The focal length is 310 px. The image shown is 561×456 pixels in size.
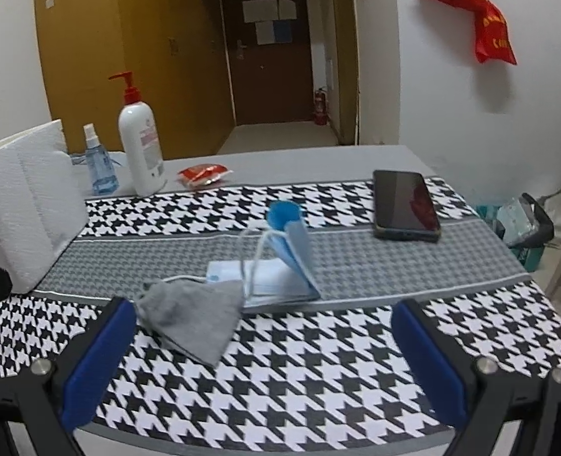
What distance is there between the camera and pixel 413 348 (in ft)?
0.303

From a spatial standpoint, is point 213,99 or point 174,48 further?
point 213,99

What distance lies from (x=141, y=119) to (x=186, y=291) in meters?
0.306

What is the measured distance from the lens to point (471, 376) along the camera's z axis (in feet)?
0.210

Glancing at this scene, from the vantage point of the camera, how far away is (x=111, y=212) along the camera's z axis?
1.387 ft

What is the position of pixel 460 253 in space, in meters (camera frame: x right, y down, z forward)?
(0.190, 0.029, 0.285)

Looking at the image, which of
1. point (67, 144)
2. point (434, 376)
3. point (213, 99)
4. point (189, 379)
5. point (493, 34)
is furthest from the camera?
point (213, 99)

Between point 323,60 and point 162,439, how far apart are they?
398.6 cm

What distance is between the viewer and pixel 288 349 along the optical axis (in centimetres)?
21.5

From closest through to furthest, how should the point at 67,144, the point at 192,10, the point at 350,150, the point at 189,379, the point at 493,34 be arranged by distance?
1. the point at 189,379
2. the point at 350,150
3. the point at 493,34
4. the point at 67,144
5. the point at 192,10

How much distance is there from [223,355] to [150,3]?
1.976 meters

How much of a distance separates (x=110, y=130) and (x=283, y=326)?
5.268 ft

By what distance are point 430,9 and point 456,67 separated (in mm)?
285

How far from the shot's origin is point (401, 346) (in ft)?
0.335

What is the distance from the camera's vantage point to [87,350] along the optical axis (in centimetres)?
7.3

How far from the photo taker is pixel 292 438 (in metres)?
0.155

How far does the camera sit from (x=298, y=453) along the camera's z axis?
0.477ft

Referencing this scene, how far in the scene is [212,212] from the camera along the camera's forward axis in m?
0.398

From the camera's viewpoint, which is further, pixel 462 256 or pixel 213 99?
pixel 213 99

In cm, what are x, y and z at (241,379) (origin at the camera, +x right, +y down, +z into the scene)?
(-2.6, 10.5, 19.3)

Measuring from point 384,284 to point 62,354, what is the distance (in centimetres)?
25.1

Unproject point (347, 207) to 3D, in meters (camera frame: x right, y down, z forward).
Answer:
(0.085, -0.026, 0.384)

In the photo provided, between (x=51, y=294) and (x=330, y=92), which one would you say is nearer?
(x=51, y=294)
